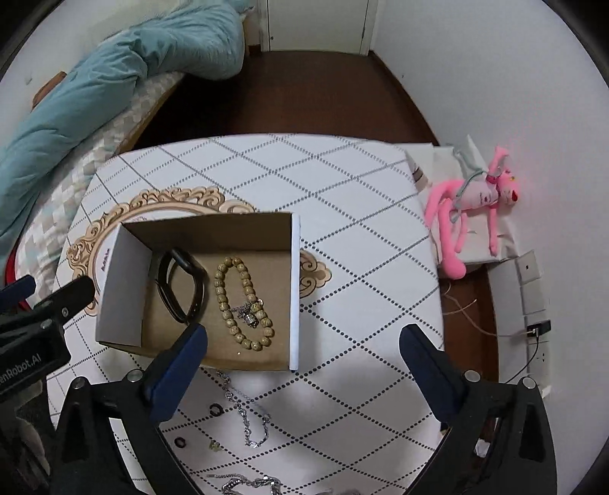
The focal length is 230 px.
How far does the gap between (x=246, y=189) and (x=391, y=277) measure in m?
0.199

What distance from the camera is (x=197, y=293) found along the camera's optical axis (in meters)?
0.212

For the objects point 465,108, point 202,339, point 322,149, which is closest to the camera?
point 202,339

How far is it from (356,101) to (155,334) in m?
1.377

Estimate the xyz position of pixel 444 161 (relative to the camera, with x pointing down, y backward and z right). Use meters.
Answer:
(-0.320, -0.622, 0.464)

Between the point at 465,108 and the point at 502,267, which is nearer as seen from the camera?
the point at 502,267

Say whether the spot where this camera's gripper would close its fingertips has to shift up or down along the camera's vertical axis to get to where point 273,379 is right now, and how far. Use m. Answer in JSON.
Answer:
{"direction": "down", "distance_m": 0.077}

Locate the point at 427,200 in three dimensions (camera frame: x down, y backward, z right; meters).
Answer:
(-0.163, -0.571, 0.345)

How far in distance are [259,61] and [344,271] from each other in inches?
75.40

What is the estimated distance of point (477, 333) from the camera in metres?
0.625

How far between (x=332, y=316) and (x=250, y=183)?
0.189 metres

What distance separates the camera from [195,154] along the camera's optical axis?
303mm

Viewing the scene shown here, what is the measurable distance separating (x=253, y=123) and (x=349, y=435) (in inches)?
46.04

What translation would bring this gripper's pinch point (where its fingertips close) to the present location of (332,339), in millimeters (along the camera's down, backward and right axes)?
(41, -86, 27)

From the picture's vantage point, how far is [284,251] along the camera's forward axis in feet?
0.799

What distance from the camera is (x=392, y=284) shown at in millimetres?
237

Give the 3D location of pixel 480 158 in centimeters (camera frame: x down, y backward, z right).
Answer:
(-32.4, -54.3, 57.3)

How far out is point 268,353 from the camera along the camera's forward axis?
20.7 centimetres

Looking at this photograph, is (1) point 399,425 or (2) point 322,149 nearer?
(1) point 399,425

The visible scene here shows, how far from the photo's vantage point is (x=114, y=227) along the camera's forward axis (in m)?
0.256

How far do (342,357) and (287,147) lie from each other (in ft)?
0.909

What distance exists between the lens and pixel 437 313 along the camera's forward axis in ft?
0.737

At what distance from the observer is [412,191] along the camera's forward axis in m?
0.285

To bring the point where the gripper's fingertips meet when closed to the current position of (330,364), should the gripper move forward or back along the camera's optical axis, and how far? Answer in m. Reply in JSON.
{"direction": "forward", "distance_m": 0.077}

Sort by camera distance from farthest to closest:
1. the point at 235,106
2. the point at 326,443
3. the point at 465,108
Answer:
the point at 235,106
the point at 465,108
the point at 326,443

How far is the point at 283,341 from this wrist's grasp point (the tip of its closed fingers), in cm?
9.4

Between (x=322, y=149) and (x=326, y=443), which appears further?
(x=322, y=149)
